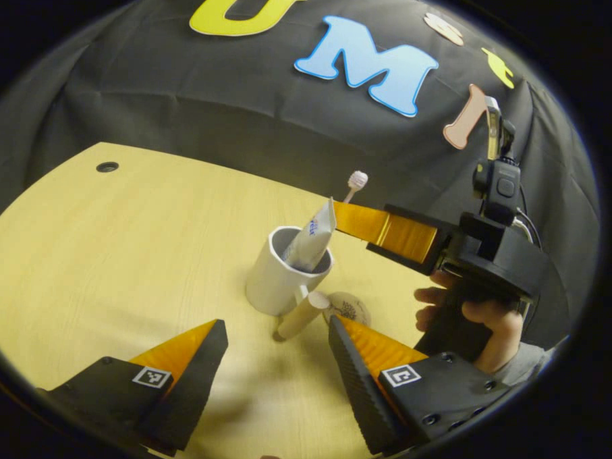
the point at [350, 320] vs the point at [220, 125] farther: The point at [220, 125].
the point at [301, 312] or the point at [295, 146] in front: The point at [301, 312].
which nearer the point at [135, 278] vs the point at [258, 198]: The point at [135, 278].
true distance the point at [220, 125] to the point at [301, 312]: 0.529m.
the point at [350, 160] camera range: 0.582m.
